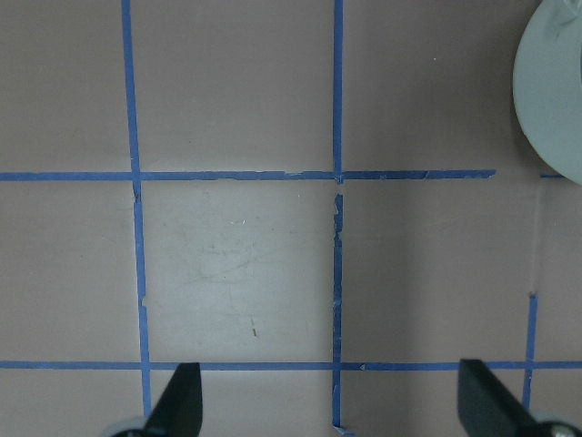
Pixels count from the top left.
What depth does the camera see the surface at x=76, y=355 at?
The distance from the camera to the surface at x=76, y=355 is 531 millimetres.
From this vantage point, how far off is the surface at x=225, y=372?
Looking through the camera, the surface at x=225, y=372 is about 532 millimetres away.
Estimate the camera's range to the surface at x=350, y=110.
The estimated depth of the surface at x=350, y=110 from the camera is 485 millimetres.
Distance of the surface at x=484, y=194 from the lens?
The camera is separated from the surface at x=484, y=194 by 496 millimetres.
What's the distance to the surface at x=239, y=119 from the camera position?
The surface at x=239, y=119 has a depth from the camera of 487 millimetres.
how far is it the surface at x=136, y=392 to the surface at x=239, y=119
The segment joining the surface at x=136, y=392 and the surface at x=239, y=119 has a length of 368 millimetres.
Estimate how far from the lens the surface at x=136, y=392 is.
The z-distance from the camera to the surface at x=136, y=392 is 538 millimetres.
